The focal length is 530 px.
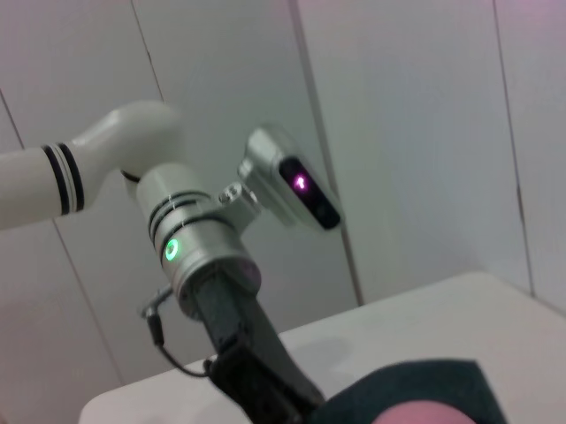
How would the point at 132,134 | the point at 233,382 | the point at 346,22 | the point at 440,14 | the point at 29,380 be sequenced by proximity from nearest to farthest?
1. the point at 233,382
2. the point at 132,134
3. the point at 440,14
4. the point at 346,22
5. the point at 29,380

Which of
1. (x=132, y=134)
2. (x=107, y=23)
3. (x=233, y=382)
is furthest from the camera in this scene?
(x=107, y=23)

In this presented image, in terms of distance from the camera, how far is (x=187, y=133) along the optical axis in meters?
1.278

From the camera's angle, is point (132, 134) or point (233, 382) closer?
point (233, 382)

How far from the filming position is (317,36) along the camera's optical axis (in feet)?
3.512

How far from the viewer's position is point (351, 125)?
1042mm

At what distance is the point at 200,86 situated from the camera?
1244 millimetres

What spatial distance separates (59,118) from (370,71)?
2.468 ft

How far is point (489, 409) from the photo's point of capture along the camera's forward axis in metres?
0.267

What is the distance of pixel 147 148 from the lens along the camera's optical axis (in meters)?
0.499

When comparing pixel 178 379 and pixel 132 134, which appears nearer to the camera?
pixel 132 134

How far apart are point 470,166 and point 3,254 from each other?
1.163m

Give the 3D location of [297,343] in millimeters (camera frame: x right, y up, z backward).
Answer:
(12, -177, -734)

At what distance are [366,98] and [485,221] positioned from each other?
13.24 inches

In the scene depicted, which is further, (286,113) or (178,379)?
(286,113)

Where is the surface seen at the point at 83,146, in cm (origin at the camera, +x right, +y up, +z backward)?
(-18.5, 6.1, -48.5)

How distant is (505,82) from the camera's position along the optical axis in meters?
0.552

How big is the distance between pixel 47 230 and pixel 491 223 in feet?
3.516

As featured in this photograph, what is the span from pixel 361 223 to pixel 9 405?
1.120 metres

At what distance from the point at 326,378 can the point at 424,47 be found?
1.396ft

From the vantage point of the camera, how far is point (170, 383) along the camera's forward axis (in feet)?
2.375

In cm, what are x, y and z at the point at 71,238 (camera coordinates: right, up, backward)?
(-54.0, -6.0, -133.8)

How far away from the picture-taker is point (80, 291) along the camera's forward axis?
1.390 m
